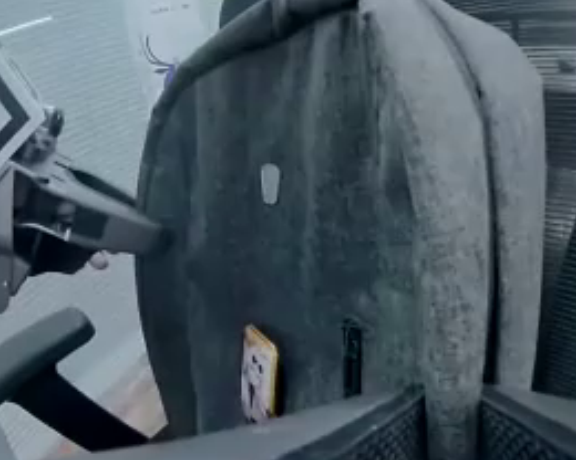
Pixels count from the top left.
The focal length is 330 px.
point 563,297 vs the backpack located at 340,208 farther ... point 563,297
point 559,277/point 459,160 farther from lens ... point 559,277
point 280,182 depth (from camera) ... 17.6 cm
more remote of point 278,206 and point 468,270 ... point 278,206
